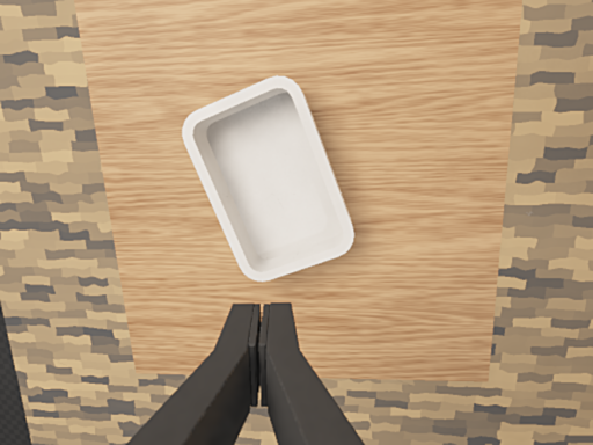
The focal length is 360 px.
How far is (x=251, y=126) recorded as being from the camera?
10.36 inches

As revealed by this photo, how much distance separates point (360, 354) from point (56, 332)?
0.270 meters

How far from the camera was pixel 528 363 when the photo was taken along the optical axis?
0.290 m

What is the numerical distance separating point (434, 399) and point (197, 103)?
304mm

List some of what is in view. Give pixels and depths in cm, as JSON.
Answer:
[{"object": "tray", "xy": [269, 179], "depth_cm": 27.1}]

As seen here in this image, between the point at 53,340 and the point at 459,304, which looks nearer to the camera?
the point at 459,304

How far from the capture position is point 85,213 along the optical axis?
0.296 m

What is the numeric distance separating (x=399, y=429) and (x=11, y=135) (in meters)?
0.401

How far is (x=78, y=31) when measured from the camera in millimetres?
263

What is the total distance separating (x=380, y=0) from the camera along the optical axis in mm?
239

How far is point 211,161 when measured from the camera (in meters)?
0.260

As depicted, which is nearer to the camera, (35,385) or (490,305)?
(490,305)

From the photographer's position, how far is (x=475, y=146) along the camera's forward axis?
0.255m

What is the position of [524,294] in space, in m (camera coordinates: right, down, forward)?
(0.174, 0.055, 0.277)

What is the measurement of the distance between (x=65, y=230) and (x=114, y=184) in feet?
0.201

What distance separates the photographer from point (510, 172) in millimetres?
257

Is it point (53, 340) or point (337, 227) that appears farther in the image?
point (53, 340)

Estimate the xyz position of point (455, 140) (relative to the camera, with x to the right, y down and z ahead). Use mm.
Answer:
(112, -57, 255)
